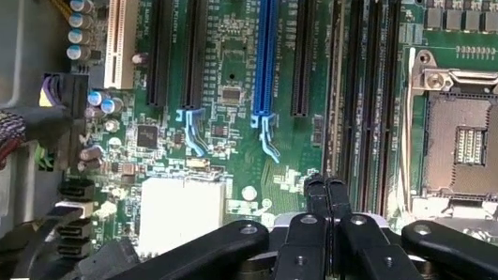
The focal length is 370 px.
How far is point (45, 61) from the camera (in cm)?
20.1
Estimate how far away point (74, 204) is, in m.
0.207
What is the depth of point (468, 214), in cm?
20.0
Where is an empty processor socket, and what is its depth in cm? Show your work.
Position in the image: (471, 134)
Opposite edges: (466, 198), (473, 94)
Size in the image = sqrt((473 - 466)^2 + (198 - 94)^2) = 104 px
Actual size: about 5.8 cm
Depth = focal length * actual size / size in the image = 370 * 5.8 / 104 = 20.6 cm
